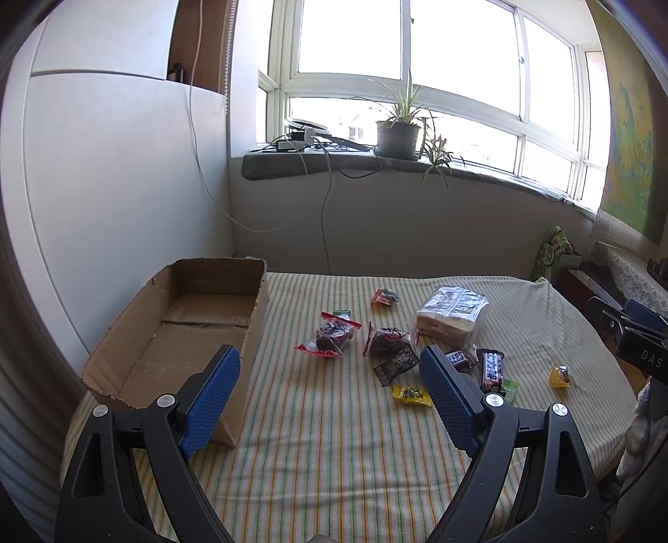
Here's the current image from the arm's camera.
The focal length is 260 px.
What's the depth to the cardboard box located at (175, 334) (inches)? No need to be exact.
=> Close to 12 in.
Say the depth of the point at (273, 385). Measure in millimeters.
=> It's roughly 256 mm from the lens.
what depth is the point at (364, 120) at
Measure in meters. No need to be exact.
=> The camera is 1.27 m from the point at (364, 120).
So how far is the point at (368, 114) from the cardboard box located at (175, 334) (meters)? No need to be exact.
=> I get 1.46 m.
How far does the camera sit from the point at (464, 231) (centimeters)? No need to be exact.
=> The point at (464, 231) sits about 77 cm away.
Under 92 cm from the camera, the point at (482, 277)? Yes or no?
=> Yes
